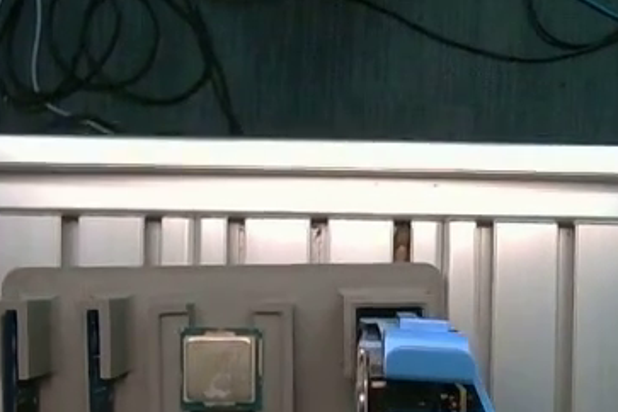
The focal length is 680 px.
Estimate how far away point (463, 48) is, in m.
1.17
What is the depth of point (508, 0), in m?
1.17
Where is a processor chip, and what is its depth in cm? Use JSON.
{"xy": [223, 366], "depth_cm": 30.5}
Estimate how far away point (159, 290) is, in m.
0.31
